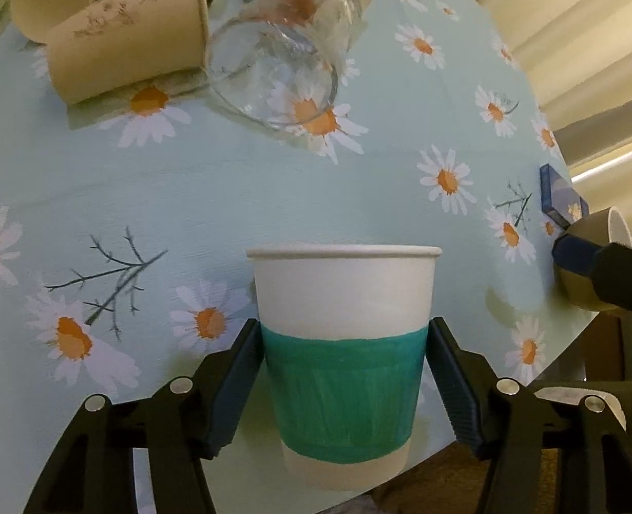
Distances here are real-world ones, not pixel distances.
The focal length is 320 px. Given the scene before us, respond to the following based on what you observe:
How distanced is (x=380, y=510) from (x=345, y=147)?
1.590 ft

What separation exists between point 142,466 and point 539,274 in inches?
12.55

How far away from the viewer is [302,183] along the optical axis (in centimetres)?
17.2

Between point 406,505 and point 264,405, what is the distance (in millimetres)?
348

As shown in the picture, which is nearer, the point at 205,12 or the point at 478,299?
the point at 205,12

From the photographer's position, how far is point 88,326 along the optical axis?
121 millimetres

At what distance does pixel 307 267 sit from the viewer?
3.51 inches

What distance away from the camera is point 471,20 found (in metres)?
0.300

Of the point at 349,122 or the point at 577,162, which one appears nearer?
the point at 349,122

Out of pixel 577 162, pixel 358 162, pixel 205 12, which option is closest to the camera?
pixel 205 12

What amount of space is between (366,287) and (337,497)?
0.137m

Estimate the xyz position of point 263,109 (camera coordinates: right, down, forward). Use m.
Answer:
(-0.033, -0.086, 0.171)

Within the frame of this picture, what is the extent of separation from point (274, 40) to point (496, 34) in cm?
36.7

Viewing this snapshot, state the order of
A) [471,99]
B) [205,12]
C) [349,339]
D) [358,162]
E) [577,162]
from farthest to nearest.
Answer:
1. [577,162]
2. [471,99]
3. [358,162]
4. [205,12]
5. [349,339]

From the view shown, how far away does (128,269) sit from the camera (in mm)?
134

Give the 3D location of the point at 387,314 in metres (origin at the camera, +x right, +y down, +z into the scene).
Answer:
(0.021, 0.017, 0.090)

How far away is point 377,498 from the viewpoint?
38.1 cm

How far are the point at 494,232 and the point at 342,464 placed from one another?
0.201 metres

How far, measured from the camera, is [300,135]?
0.583ft

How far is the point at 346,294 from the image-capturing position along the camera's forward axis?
3.46 inches

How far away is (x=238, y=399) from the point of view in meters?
0.089

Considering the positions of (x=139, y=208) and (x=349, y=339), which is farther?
(x=139, y=208)

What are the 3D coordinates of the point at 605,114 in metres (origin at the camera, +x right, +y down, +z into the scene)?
(0.658, -0.327, 0.445)
